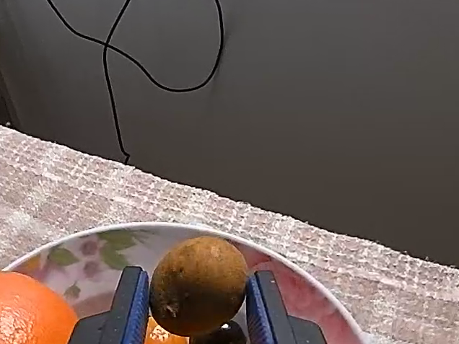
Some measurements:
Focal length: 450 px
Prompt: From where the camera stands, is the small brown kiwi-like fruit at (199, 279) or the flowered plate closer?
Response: The small brown kiwi-like fruit

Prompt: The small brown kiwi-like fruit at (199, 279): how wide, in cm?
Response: 2.5cm

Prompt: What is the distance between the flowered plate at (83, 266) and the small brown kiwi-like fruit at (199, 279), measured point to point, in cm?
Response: 8.5cm

